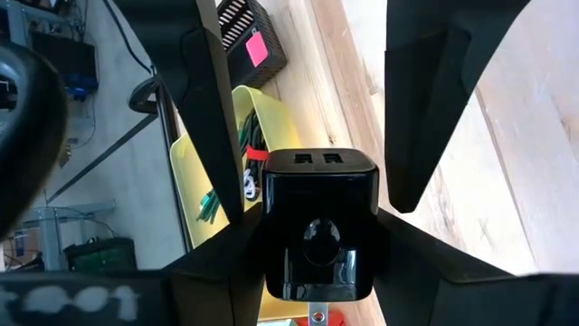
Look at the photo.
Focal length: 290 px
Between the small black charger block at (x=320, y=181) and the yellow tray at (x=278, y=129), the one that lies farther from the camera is the yellow tray.
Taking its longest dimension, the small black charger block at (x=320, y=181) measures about 4.4 centimetres.
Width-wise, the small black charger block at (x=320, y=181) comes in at 2.9 centimetres.
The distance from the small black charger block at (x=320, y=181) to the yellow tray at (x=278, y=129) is 26.7 centimetres.
